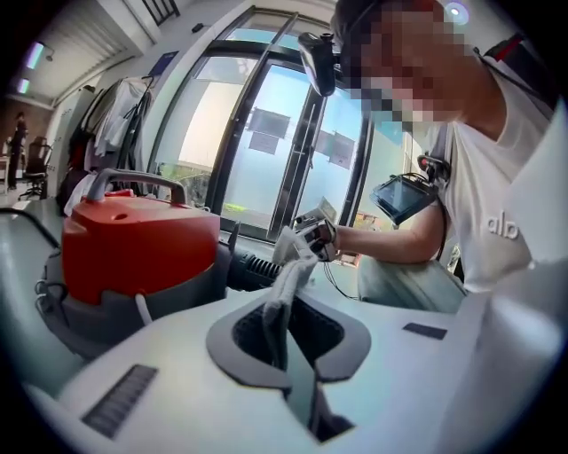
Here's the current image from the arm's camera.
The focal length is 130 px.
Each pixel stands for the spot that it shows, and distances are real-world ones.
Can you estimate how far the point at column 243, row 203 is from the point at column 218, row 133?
~0.90 meters
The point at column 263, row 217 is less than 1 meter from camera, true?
no
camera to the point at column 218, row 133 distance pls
~1.29 meters
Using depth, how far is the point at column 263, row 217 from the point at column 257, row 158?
~0.68 meters
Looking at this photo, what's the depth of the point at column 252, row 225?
~1.51 meters
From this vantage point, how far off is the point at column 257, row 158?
~1.39 meters
